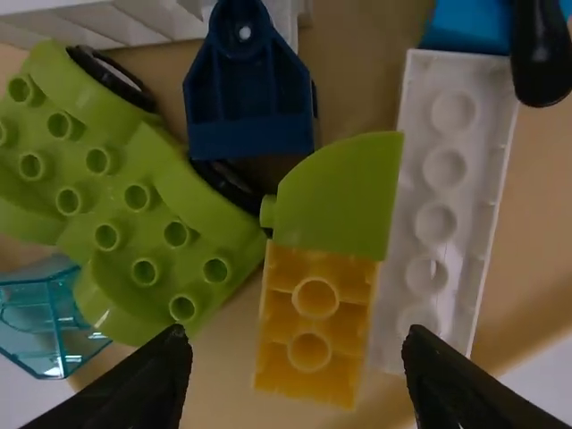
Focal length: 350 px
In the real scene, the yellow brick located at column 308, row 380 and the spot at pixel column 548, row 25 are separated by 11.1cm, point to point.
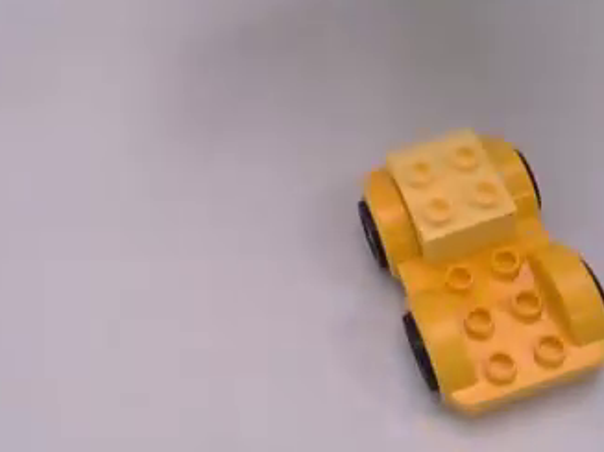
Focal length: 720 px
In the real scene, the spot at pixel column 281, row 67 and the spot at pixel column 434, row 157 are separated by 11.8cm, point to point.
